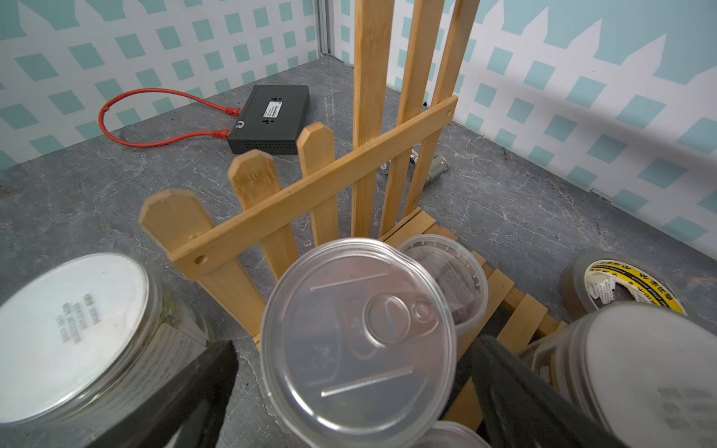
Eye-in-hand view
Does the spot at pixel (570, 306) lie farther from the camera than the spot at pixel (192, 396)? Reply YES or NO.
YES
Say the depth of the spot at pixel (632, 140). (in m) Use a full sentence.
The spot at pixel (632, 140) has a depth from the camera of 0.324 m.
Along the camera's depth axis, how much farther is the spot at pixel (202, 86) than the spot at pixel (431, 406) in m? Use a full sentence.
The spot at pixel (202, 86) is more remote from the camera than the spot at pixel (431, 406) by 0.428 m.
